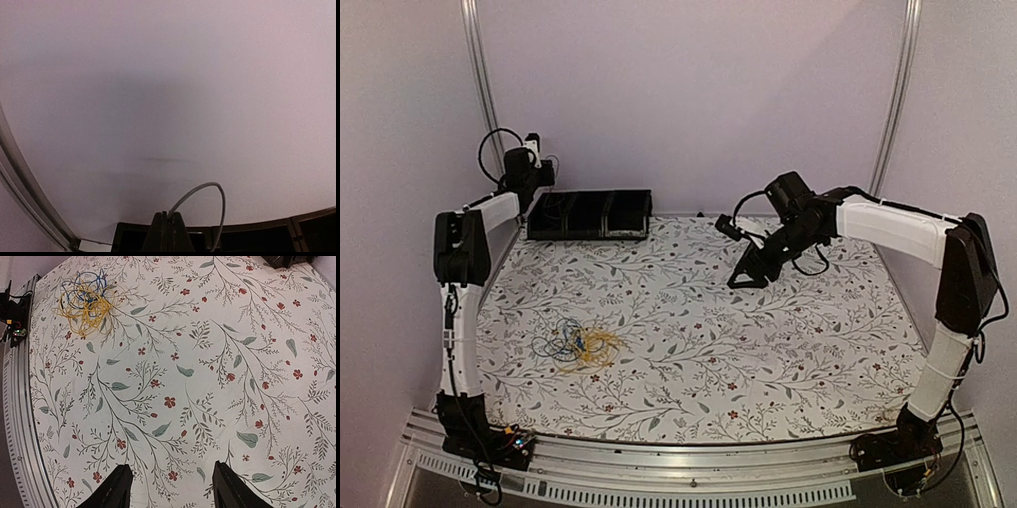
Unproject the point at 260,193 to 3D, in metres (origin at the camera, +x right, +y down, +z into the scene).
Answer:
(0.102, 0.074, 0.180)

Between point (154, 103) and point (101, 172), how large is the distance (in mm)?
90

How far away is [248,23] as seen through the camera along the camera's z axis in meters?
0.096

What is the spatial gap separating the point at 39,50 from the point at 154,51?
8.5 centimetres

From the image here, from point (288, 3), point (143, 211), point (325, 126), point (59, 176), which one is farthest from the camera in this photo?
point (143, 211)

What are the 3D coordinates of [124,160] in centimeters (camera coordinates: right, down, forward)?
(-3.8, 3.0, 15.8)

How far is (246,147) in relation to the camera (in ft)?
0.480

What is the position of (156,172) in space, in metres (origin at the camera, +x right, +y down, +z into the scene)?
(-0.010, 0.042, 0.164)

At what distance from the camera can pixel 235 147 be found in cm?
14.7

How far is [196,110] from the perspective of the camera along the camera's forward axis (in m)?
0.130

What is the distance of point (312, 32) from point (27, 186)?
311 millimetres

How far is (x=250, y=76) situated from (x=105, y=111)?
106 millimetres

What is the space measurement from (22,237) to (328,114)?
0.373 m

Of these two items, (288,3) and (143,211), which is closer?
(288,3)

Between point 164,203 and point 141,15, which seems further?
point 164,203

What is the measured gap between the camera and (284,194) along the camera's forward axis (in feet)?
0.601

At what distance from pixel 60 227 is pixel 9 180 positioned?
121mm

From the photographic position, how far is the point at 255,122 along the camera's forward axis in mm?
134

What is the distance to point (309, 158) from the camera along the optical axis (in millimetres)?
154

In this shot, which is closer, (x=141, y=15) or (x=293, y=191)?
(x=141, y=15)

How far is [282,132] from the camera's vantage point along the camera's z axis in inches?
5.43

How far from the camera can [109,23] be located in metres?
0.099

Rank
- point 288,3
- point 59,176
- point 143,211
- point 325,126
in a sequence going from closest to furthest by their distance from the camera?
point 288,3 < point 325,126 < point 59,176 < point 143,211
